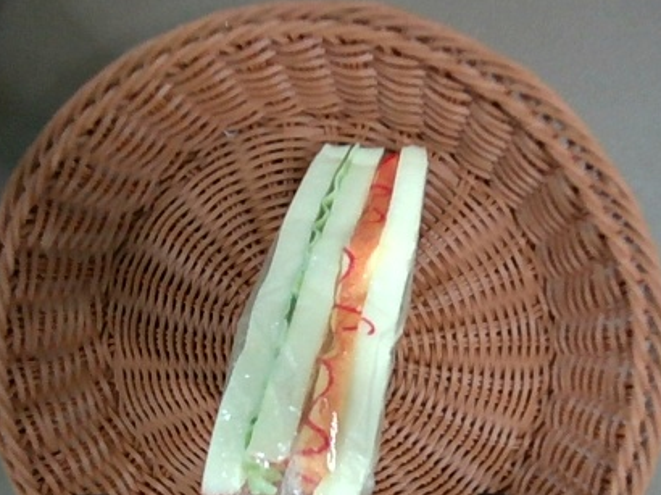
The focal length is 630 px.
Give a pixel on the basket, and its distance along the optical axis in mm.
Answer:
[142, 170], 293 mm

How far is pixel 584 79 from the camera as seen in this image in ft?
0.924

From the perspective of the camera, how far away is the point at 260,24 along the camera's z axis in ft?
0.804

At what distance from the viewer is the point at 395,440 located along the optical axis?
296mm

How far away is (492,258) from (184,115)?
0.149 meters

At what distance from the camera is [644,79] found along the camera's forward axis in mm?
277

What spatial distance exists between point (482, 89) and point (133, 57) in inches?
5.34

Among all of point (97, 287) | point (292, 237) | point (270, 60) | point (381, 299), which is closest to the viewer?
point (381, 299)

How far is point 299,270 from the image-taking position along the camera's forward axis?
22.9 centimetres

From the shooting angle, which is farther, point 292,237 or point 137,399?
point 137,399

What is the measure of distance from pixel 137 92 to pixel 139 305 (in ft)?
0.346

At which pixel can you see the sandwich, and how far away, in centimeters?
(324, 339), 20.9 centimeters

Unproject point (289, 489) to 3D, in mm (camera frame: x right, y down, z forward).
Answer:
(-12, 73, 183)

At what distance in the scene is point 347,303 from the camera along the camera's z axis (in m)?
0.217

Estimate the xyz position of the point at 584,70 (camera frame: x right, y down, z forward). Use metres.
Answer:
(0.114, -0.079, 0.281)

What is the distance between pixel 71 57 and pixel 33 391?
161 millimetres

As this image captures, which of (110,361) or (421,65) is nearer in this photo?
(421,65)

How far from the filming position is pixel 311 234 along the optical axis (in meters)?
0.239

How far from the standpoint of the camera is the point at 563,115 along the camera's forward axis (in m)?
0.231
